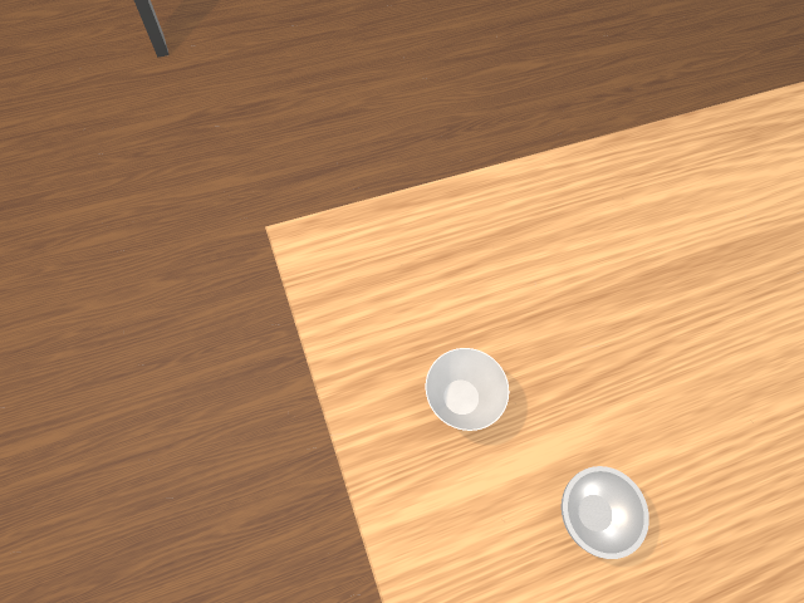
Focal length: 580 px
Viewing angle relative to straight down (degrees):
23 deg
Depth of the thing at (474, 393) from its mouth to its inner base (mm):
39 mm
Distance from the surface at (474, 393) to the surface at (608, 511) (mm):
182 mm
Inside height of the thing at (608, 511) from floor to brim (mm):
28 mm
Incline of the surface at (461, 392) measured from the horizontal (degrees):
0 deg
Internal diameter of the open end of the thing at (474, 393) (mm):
85 mm
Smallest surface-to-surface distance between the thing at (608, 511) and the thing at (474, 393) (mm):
93 mm
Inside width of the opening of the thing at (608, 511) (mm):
76 mm
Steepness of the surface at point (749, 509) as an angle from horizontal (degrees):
0 deg
